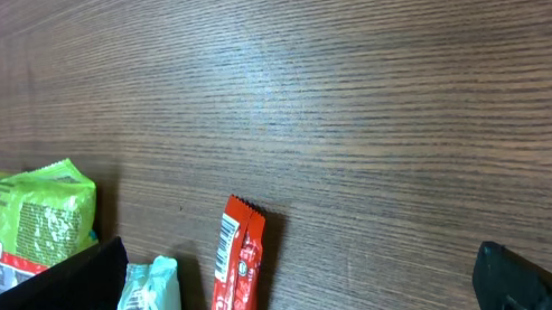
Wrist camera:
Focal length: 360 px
Which way in the image would the green snack packet near (38, 206) need to slide to cover the orange-red snack packet near (240, 250), left or right?
right
Suppose the image were accidentally flipped top-to-bottom. On which side of centre would the green snack packet near (38, 206) then be, right or left?
left
